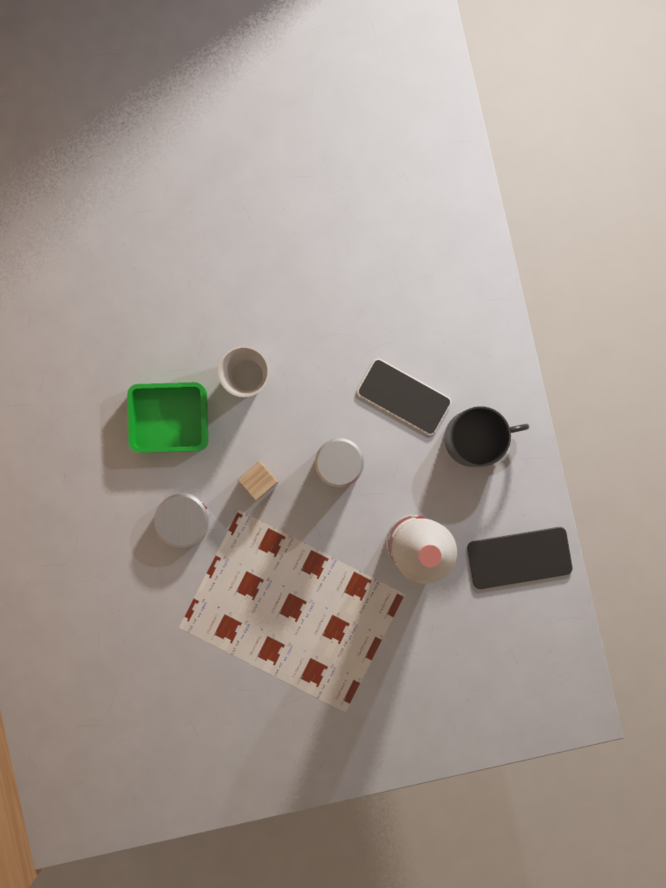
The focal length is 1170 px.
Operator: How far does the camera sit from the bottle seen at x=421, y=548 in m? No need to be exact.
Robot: 1.6 m
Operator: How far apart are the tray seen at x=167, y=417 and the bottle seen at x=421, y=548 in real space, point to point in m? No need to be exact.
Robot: 0.5 m
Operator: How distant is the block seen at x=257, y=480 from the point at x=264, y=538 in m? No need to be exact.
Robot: 0.1 m
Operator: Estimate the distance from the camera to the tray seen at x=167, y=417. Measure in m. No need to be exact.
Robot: 1.9 m
